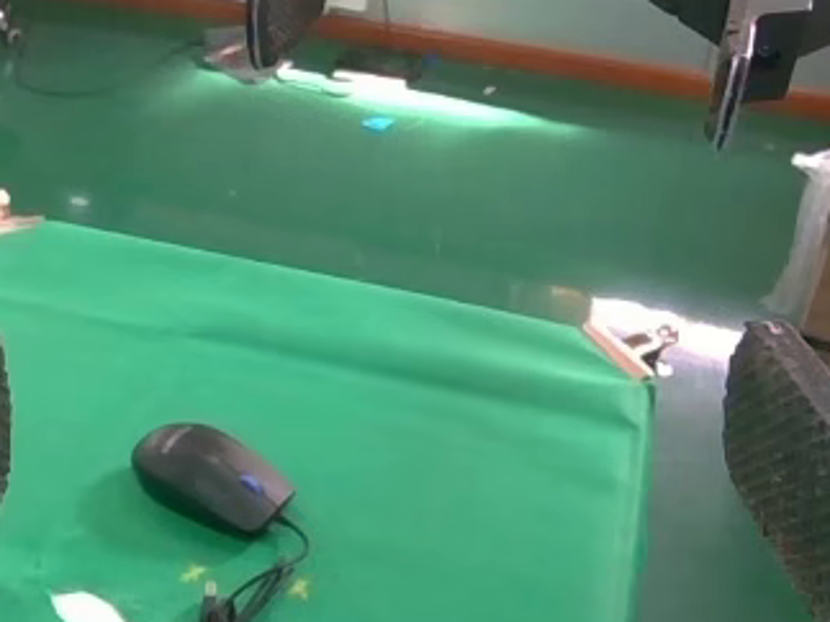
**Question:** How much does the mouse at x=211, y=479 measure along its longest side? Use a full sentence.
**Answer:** The maximum extent of the mouse at x=211, y=479 is roughly 10.1 centimetres.

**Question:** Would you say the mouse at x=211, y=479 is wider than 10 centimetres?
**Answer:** No

